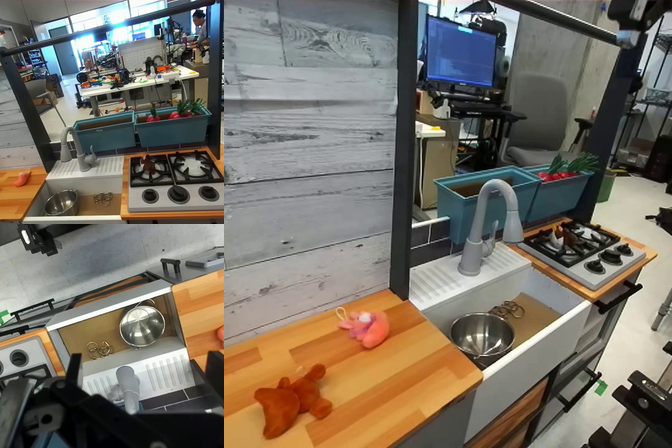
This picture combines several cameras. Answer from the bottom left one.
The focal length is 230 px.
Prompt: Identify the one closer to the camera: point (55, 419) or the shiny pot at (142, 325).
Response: point (55, 419)

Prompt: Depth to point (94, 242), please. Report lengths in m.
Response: 1.029 m

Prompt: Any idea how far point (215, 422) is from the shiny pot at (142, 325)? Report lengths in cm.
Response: 55.4 cm

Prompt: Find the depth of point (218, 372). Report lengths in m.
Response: 0.146 m

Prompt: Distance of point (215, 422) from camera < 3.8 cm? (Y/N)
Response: N

